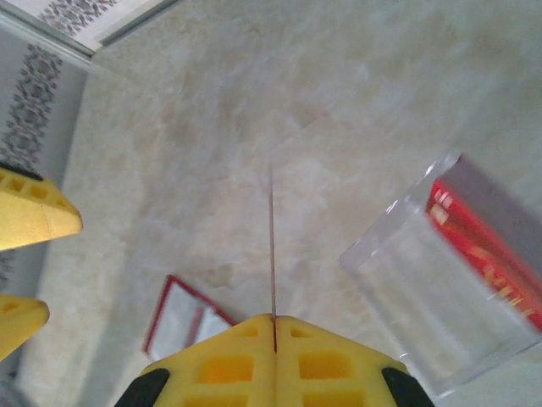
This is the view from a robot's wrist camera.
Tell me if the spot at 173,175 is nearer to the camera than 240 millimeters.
no
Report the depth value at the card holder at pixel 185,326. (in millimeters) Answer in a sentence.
From the viewpoint of this photo, the card holder at pixel 185,326 is 393 millimeters away.
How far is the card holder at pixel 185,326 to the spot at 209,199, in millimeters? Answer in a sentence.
The distance separating the card holder at pixel 185,326 and the spot at 209,199 is roughly 154 millimeters.
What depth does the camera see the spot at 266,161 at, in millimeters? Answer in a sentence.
The photo places the spot at 266,161 at a depth of 367 millimeters.
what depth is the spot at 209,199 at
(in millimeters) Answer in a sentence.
The photo places the spot at 209,199 at a depth of 411 millimeters.
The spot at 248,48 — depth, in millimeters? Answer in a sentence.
The camera is separated from the spot at 248,48 by 424 millimeters.
